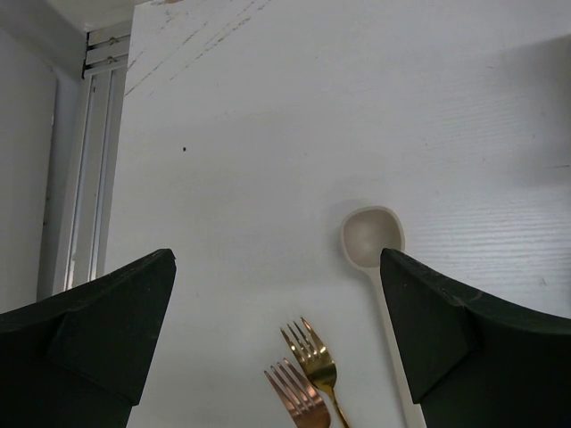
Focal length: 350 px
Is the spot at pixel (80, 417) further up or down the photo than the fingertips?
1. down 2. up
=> 1
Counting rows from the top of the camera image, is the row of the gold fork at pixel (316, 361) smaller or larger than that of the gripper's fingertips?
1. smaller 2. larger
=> 2
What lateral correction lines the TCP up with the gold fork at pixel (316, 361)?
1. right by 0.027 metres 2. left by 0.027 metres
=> 1
